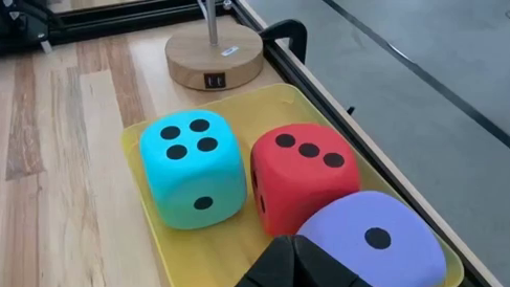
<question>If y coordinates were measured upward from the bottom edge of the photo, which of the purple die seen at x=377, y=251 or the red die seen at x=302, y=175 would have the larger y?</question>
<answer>the red die</answer>
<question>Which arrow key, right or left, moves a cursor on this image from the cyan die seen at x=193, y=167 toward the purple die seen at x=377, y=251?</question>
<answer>right</answer>
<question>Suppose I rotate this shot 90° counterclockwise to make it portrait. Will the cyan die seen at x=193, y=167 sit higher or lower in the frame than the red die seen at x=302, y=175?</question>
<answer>lower</answer>
